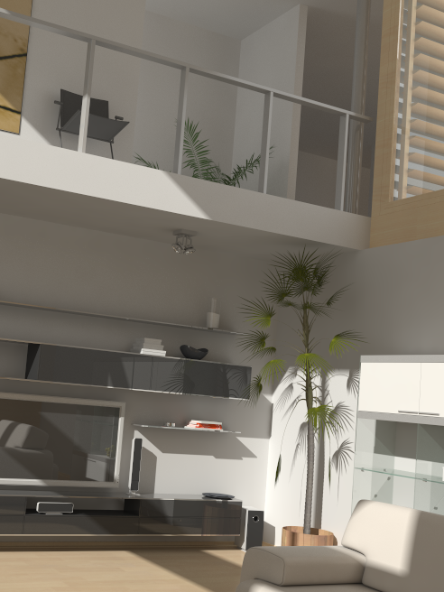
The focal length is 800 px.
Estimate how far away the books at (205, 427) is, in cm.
718.9
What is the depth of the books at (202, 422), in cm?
718.5
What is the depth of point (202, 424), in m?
7.189
